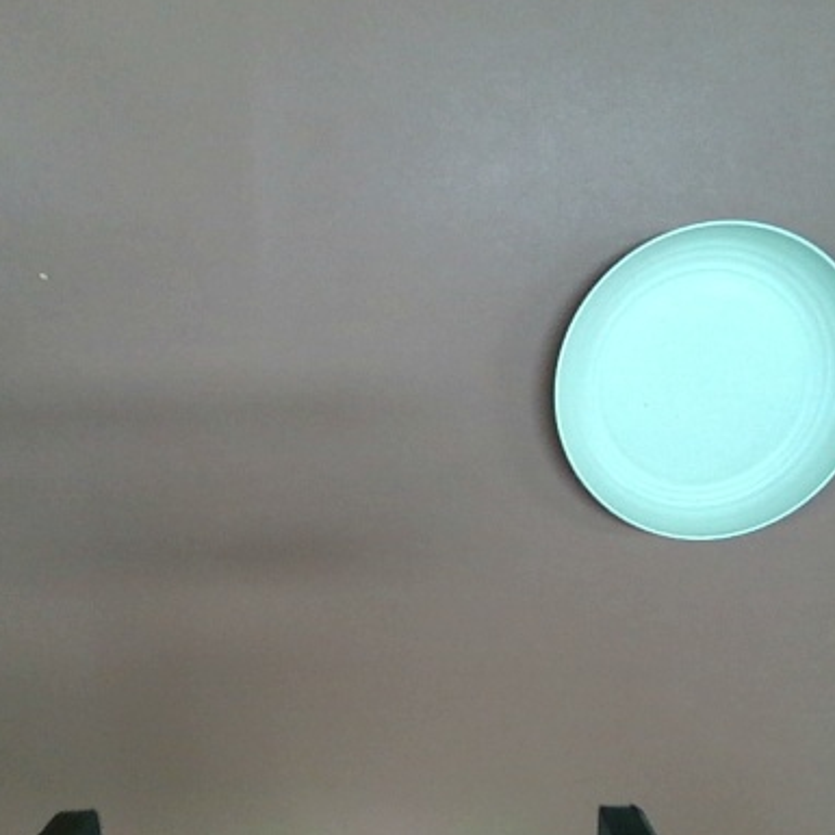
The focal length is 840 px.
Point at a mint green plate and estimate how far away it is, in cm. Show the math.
Pixel: (716, 361)
Endpoints: (715, 222), (715, 538)
Apparent size = 538 - 222 = 316 px
Real size ≈ 22.5 cm
Depth = focal length · real size / apparent size = 840 · 22.5 / 316 = 59.8 cm
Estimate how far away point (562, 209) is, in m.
0.574
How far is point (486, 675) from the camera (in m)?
0.682
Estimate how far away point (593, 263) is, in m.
0.584
